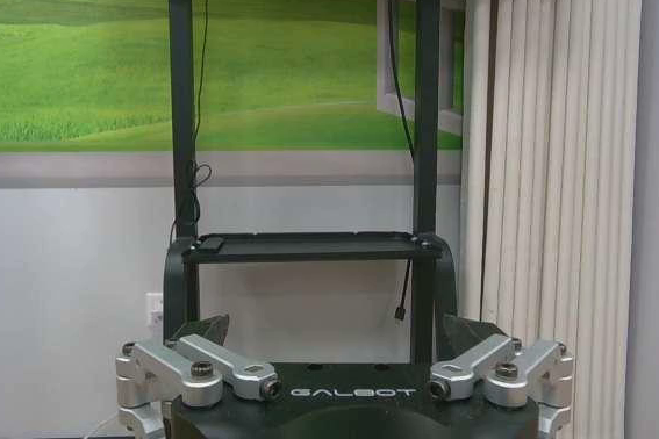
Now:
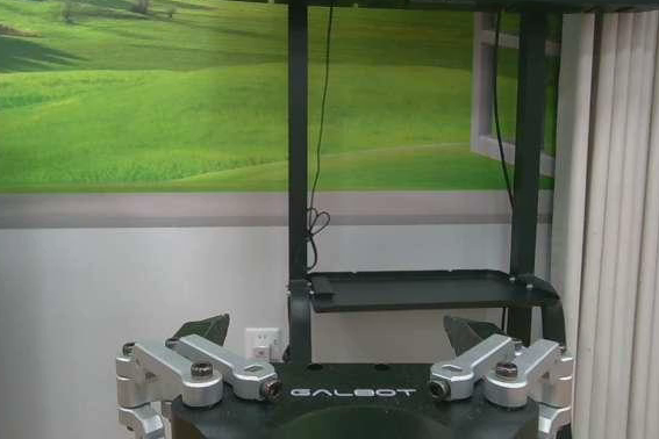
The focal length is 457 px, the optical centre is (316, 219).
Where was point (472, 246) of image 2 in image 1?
[380, 208]
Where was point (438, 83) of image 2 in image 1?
[340, 38]
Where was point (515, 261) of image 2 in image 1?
[417, 221]
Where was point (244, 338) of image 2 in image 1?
[145, 302]
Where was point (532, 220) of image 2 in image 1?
[432, 178]
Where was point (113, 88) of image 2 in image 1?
[2, 43]
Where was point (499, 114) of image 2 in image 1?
[403, 70]
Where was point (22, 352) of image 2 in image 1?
out of view
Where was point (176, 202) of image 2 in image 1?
[71, 162]
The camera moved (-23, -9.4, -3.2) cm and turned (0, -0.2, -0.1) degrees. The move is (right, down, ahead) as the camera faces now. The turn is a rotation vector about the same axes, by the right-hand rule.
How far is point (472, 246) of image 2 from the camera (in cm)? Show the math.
In image 1: (380, 208)
Lens distortion: small
Without the rotation = (380, 208) rotated by (0, 0.2, 0.1) degrees = (382, 208)
Parallax in x = 382 − 472 = -90 px
Pixels from centre = 382 − 316 = 66 px
Depth = (focal length × move right − pixels from centre × move ahead) / parallax = (457 × (-23) − 66 × (-3.2)) / (-90) = (-10511 − (-211.2)) / (-90) = -10299.8 / (-90) = 114.4 cm
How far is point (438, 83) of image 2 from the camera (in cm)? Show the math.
In image 1: (340, 38)
Lens distortion: small
Without the rotation = (340, 38) rotated by (0, 0.2, 0.1) degrees = (342, 38)
Parallax in x = 342 − 438 = -96 px
Pixels from centre = 342 − 316 = 26 px
Depth = (focal length × move right − pixels from centre × move ahead) / parallax = (457 × (-23) − 26 × (-3.2)) / (-96) = (-10511 − (-83.2)) / (-96) = -10427.8 / (-96) = 108.6 cm
